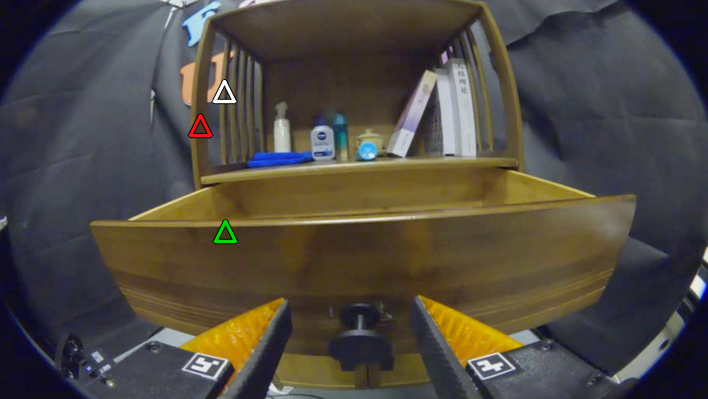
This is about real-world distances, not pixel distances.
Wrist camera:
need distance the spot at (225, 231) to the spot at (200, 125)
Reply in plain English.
32.7 cm or so.
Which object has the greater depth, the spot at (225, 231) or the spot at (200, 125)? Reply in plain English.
The spot at (200, 125) is deeper.
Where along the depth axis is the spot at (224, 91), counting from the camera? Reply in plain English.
42.7 cm from the camera.
